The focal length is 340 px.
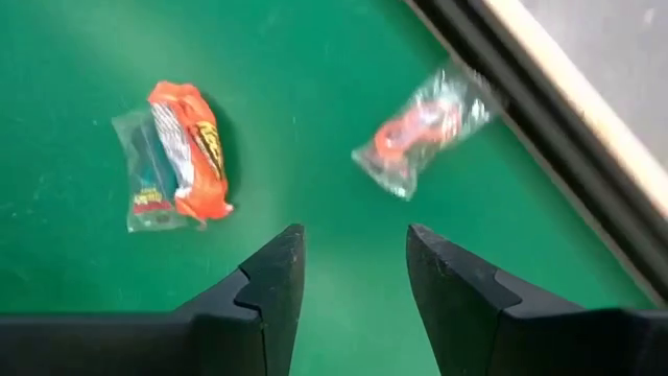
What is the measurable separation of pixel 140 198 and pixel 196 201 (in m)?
0.040

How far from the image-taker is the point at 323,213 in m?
0.192

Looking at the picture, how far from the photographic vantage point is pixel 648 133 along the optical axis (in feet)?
0.580

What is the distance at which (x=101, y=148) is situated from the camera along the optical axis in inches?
8.03

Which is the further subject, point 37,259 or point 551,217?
point 37,259

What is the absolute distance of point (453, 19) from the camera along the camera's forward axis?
173 millimetres

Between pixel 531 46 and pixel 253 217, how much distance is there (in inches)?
6.82

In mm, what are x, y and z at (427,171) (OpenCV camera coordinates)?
(52, -8, 187)

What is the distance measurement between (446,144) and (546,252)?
80 mm

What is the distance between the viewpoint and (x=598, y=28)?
18.0 cm

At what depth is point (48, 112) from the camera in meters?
0.207

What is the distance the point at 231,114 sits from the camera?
196 millimetres

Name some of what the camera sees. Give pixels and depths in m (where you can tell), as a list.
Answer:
- pale twist wrapper (423, 130): 0.178 m
- clear packet (148, 182)

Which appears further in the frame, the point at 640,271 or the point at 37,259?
the point at 37,259

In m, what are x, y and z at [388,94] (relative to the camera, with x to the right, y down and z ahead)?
(0.031, -0.051, 0.188)

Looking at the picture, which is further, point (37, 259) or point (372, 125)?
point (37, 259)

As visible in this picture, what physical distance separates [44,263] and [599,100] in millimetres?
335

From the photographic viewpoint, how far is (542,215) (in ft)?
0.594
